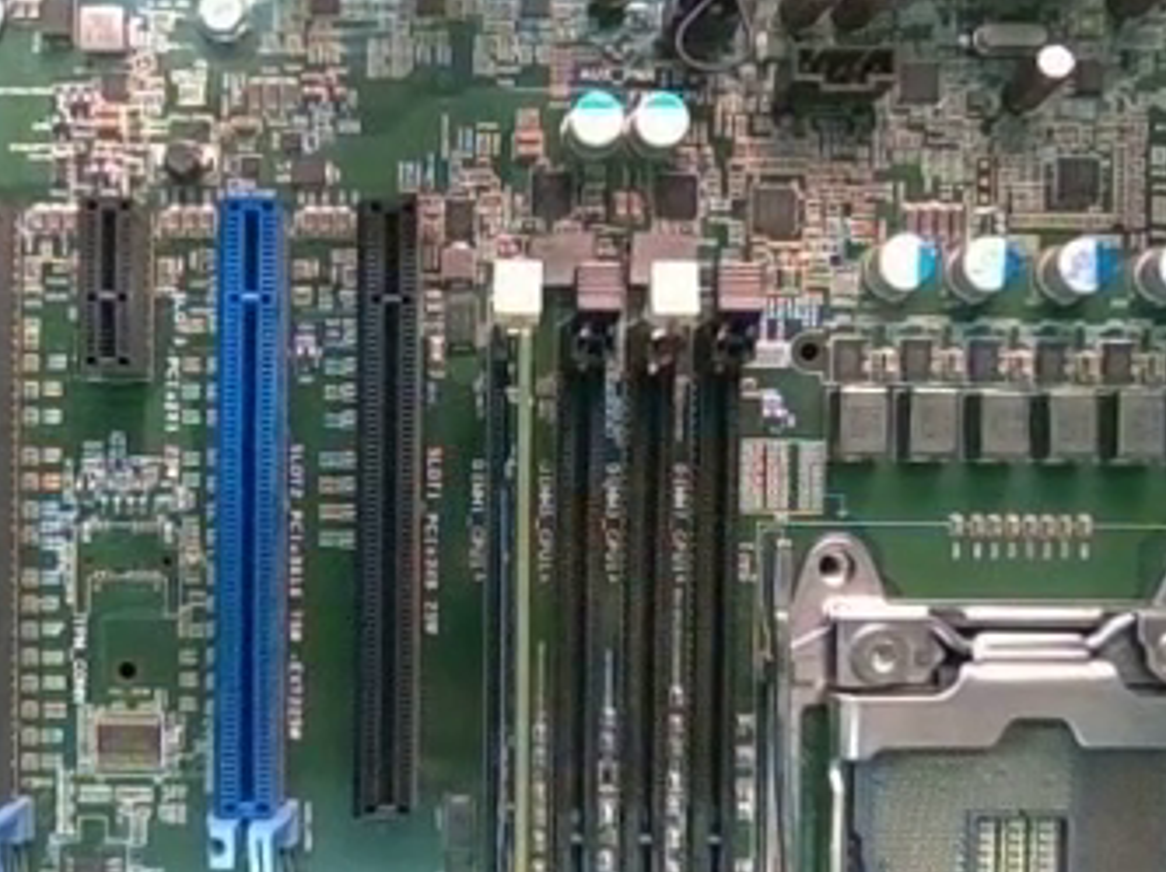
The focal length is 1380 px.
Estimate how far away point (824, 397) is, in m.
0.210
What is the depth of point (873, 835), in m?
0.209
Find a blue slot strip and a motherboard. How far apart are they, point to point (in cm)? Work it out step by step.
Blue slot strip: at (253, 246), depth ≈ 20.3 cm
Motherboard: at (306, 485), depth ≈ 21.1 cm
Offset in the image plane ≈ 3.6 cm
Depth offset = 21.1 - 20.3 = 0.8 cm
Distance = sqrt(offset in the image plane^2 + depth offset^2) = sqrt(3.6^2 + 0.8^2) = 3.7 cm
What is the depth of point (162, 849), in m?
0.212
